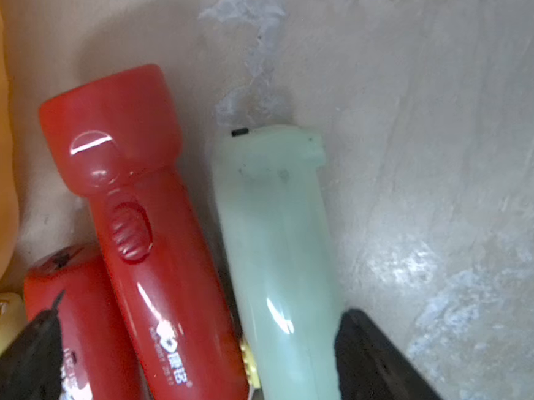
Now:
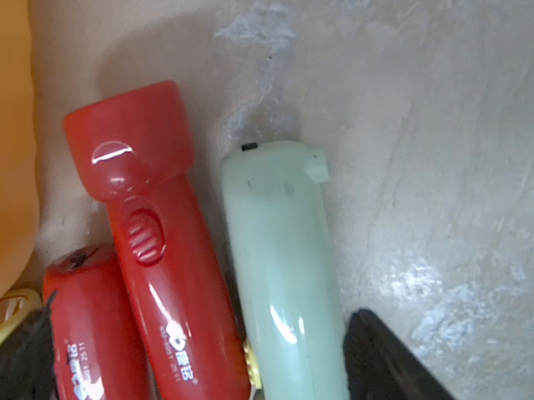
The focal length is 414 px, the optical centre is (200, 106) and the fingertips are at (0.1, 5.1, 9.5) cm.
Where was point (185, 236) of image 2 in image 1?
[174, 230]
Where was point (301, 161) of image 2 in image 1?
[296, 145]
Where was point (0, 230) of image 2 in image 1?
out of view
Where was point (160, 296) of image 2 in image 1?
[149, 295]
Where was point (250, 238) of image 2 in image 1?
[243, 229]
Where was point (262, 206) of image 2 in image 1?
[255, 194]
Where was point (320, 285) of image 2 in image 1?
[319, 276]
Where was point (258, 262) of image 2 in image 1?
[252, 254]
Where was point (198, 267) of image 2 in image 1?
[189, 262]
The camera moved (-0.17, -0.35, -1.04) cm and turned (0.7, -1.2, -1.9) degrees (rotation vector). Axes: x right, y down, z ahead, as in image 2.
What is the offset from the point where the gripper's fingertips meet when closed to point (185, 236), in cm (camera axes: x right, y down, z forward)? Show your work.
In image 1: (174, 230)
Lens distortion: small
Corrected for the turn = (174, 230) rotated by (-0.7, 1.2, 1.9) degrees = (178, 235)
Disparity in x = 178 - 185 = -7 px, too small to triangulate
Estimated depth ≈ 15.0 cm
Right of the camera ≈ -0.5 cm
Down from the camera ≈ 4.4 cm
From the fingertips = (right, down, depth) - fingertips = (-0.5, 4.4, 15.0) - (0.1, 5.1, 9.5) = (-0.6, -0.7, 5.5) cm
Between the fingers? no
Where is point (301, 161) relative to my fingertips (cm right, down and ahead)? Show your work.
In image 1: (296, 145)
Lens distortion: small
Corrected for the turn = (296, 145) rotated by (-0.7, 1.2, 1.9) degrees = (304, 154)
Disparity in y = 154 - 161 = -7 px, too small to triangulate
Estimated depth ≈ 14.4 cm
Right of the camera = (x - centre x) * depth / focal length = (301 - 200) * 14.4 / 414 = 3.5 cm
Down from the camera = (y - centre y) * depth / focal length = (161 - 106) * 14.4 / 414 = 1.9 cm
From the fingertips = (right, down, depth) - fingertips = (3.5, 1.9, 14.4) - (0.1, 5.1, 9.5) = (3.4, -3.2, 4.9) cm
Between the fingers? no
